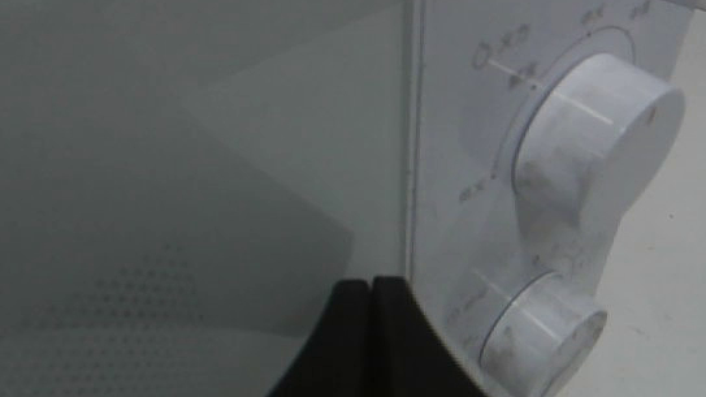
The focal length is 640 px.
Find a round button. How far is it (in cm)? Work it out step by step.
Pixel: (600, 137)
Edges: (557, 213), (636, 68)
Size in the image = √((636 − 557)² + (213 − 68)²) = 165 px
Actual size ≈ 3.7 cm
Depth = focal length × actual size ÷ size in the image = 640 × 3.7 ÷ 165 = 14.4 cm
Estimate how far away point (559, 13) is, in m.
0.132
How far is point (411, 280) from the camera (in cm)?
14.4
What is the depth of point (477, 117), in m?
0.129
